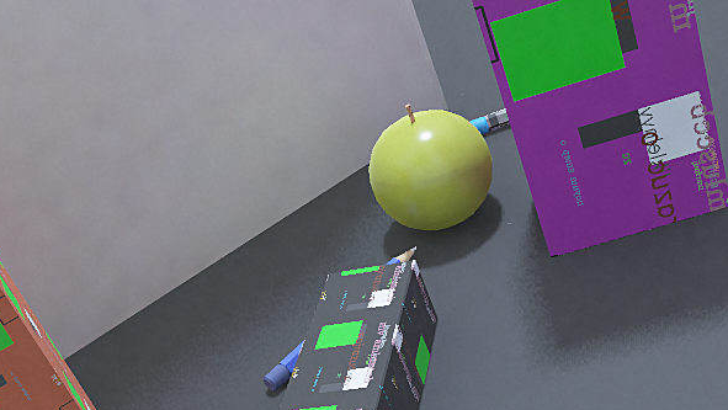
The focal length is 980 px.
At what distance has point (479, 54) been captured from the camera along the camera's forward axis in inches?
28.59

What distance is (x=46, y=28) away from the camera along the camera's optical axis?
51.1cm

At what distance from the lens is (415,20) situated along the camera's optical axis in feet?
2.08

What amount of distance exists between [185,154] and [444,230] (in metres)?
0.16

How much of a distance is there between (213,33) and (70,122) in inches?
3.69

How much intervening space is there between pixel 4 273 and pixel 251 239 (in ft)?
0.68

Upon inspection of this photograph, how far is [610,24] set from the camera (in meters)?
0.42

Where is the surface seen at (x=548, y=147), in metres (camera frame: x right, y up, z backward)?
(0.087, 0.027, -0.456)

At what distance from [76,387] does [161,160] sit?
0.16 meters

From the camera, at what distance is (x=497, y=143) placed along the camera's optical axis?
1.985 feet

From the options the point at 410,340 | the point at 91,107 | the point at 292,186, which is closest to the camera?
the point at 410,340

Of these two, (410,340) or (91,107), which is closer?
(410,340)

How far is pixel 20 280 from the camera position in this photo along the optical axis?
54.1 centimetres

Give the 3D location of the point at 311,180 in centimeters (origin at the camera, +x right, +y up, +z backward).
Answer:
(-3.3, 1.6, -62.1)

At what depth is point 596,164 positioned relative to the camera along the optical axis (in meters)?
0.46

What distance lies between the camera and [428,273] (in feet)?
1.69
